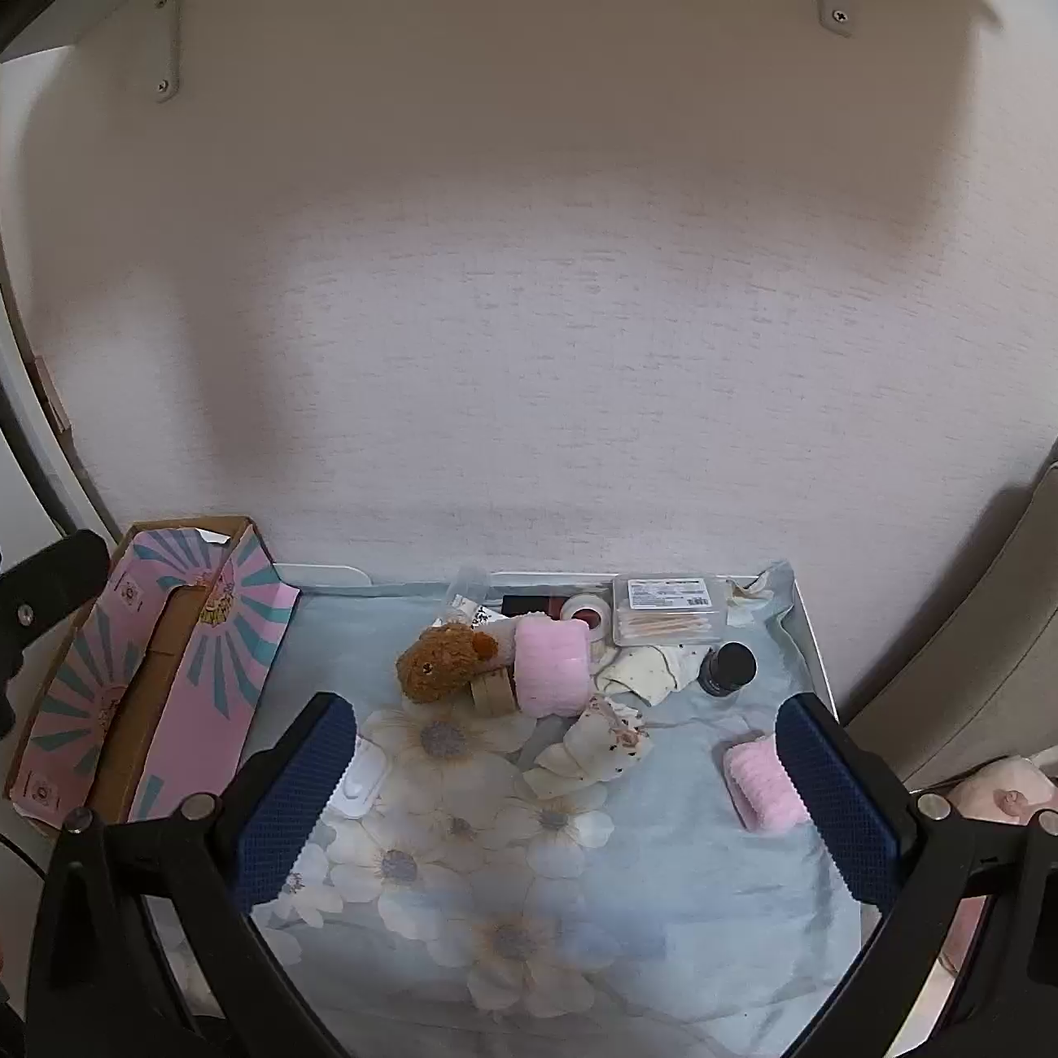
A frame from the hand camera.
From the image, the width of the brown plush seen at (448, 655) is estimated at 5.0 centimetres.
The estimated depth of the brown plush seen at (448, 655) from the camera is 35.3 centimetres.
